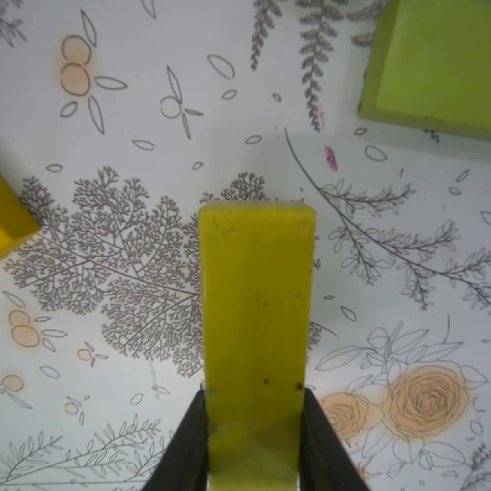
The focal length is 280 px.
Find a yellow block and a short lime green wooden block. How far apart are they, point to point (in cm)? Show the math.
Yellow block: pixel (277, 256), depth ~ 6.7 cm
Short lime green wooden block: pixel (481, 68), depth ~ 7.8 cm
Gap across the image ~ 7.7 cm
Depth gap = 7.8 - 6.7 = 1.1 cm
Distance = sqrt(gap across the image**2 + depth gap**2) = sqrt(7.7**2 + 1.1**2) = 7.8 cm
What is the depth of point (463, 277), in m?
0.111
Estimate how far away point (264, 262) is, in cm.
6.7
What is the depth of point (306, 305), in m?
0.070
